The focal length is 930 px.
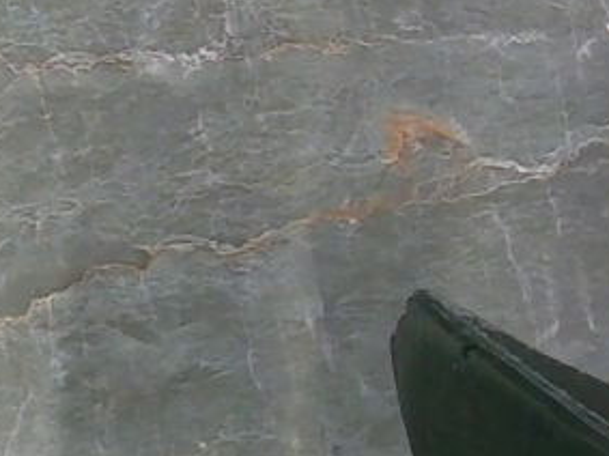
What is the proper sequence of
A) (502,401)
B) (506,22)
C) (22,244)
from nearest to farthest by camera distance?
(502,401), (22,244), (506,22)

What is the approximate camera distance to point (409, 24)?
0.229 meters

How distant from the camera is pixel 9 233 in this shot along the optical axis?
0.689 ft

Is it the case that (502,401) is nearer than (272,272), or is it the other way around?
(502,401)

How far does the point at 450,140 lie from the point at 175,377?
3.34 inches

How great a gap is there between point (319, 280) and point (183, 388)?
0.130 ft

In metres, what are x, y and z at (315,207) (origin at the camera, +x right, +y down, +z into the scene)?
(0.002, -0.005, 0.221)

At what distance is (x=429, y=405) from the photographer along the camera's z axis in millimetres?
137

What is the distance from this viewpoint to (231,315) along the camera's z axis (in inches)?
8.46

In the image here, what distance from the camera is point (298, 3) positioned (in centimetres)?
22.6

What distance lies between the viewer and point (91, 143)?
0.707 feet

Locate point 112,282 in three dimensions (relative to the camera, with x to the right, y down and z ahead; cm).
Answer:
(-4.5, 1.3, 21.2)

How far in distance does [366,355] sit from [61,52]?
101 mm

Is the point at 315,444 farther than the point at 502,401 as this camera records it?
Yes

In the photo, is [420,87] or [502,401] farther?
[420,87]

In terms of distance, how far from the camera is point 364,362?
0.218 meters

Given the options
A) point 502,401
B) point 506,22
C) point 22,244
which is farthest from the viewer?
point 506,22

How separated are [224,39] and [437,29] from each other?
0.051 m

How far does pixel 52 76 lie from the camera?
0.216 meters

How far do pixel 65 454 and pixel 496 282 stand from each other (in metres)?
0.106

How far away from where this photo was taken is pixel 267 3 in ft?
0.739

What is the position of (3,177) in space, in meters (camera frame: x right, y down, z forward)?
(-0.071, -0.012, 0.212)

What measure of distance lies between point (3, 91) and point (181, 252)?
58 millimetres
